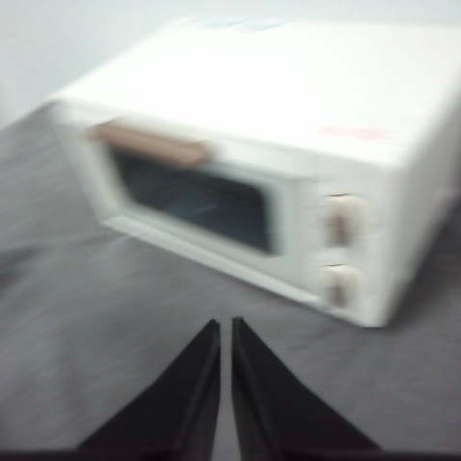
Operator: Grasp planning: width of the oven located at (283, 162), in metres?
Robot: 0.279
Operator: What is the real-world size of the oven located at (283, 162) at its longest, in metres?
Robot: 0.424
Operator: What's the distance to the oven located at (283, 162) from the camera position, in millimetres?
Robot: 312
